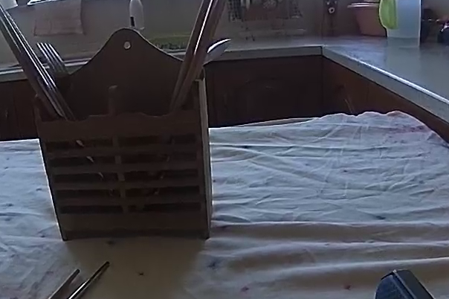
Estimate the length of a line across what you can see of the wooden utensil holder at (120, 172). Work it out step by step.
Real size ≈ 14.5 cm
Edge pixels: (46, 171), (208, 158)
Size in the image = √((208 − 46)² + (171 − 158)²) = 163 px
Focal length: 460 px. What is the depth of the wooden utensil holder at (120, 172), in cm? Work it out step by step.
Distance from the camera = focal length × real size / size in the image = 460 × 14.5 / 163 = 40.9 cm
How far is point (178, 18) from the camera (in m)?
1.927
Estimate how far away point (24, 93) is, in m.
1.533
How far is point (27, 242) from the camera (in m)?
0.410
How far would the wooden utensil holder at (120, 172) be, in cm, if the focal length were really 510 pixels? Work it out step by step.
Distance from the camera = focal length × real size / size in the image = 510 × 14.5 / 163 = 45.4 cm
